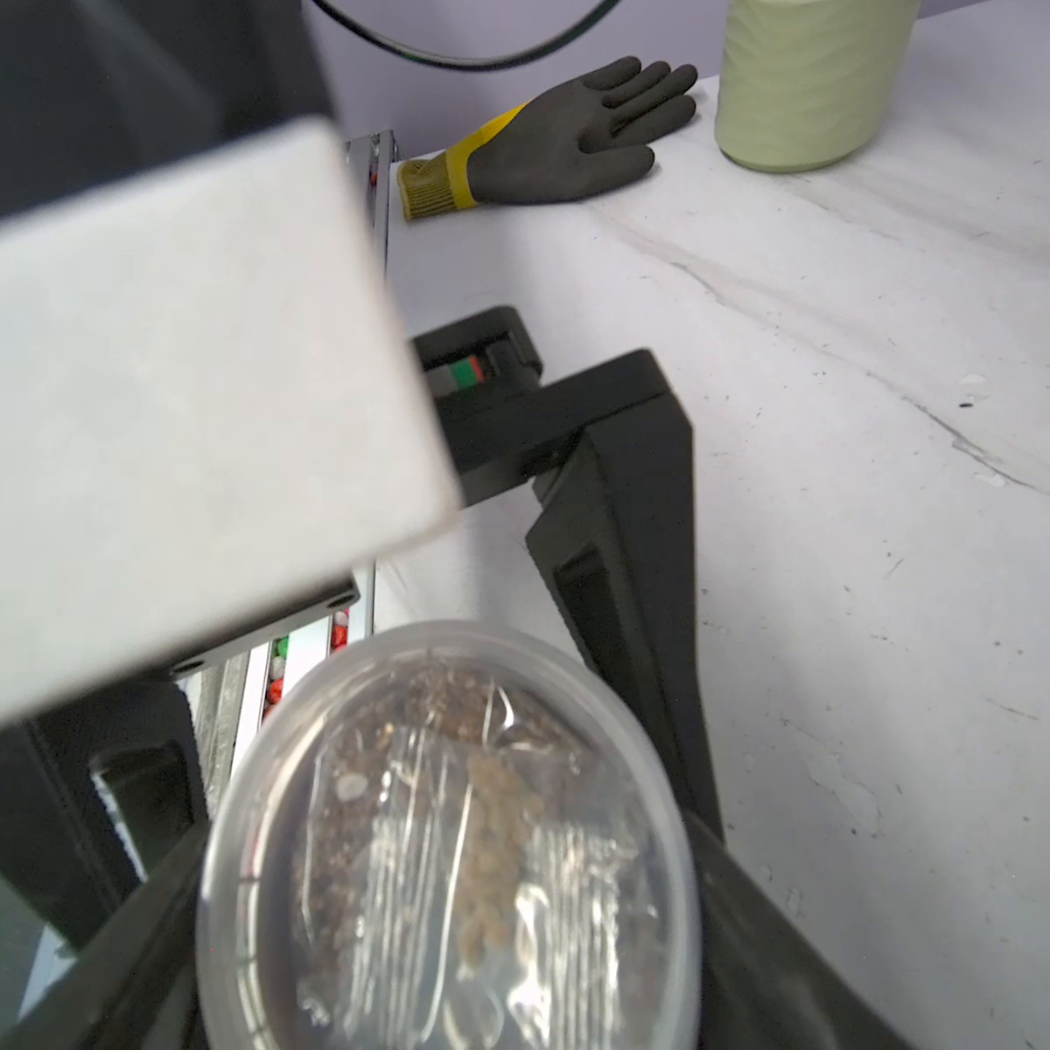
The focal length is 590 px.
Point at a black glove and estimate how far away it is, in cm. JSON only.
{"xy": [567, 147], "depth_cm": 42.4}
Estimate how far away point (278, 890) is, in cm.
8.3
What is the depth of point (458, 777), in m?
0.089
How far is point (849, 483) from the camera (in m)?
0.256
